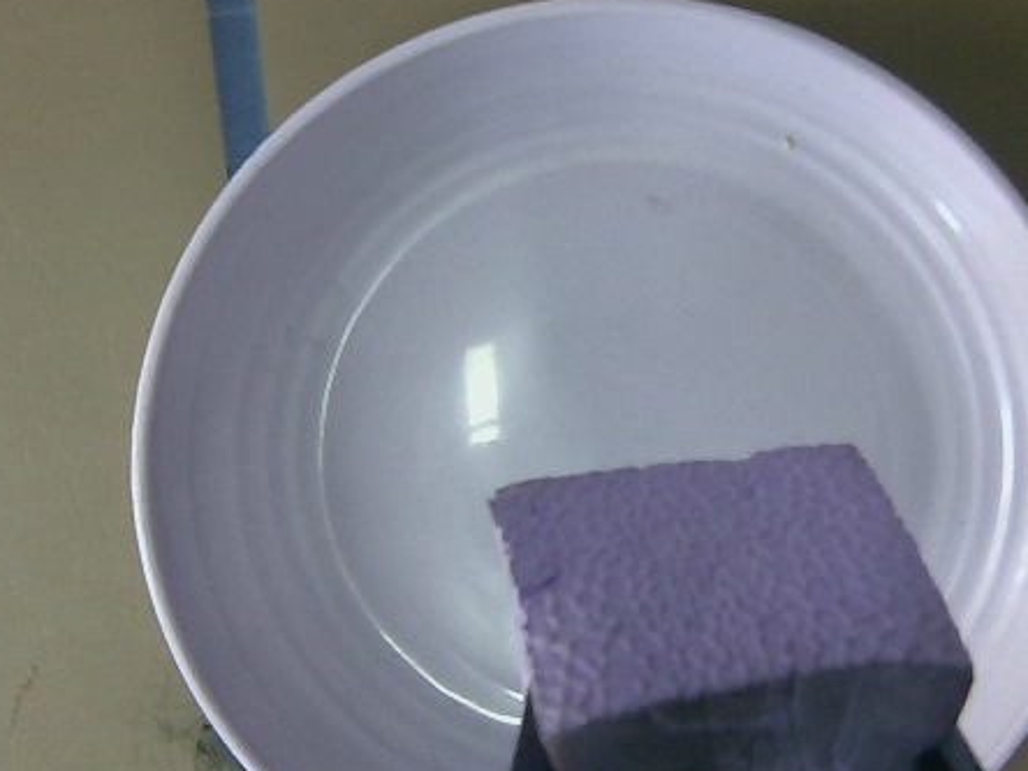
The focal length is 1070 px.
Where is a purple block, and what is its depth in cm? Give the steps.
Position in the image: (749, 661)
Edges: (536, 716), (965, 661)
Size in the image = sqrt((965 - 536)**2 + (716 - 661)**2) = 433 px
Real size ~ 5.3 cm
Distance = focal length * real size / size in the image = 1070 * 5.3 / 433 = 13.1 cm
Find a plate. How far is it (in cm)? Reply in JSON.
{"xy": [589, 232], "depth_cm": 23.0}
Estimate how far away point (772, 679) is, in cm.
13.0
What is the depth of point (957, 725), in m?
0.137
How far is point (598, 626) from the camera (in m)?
0.137
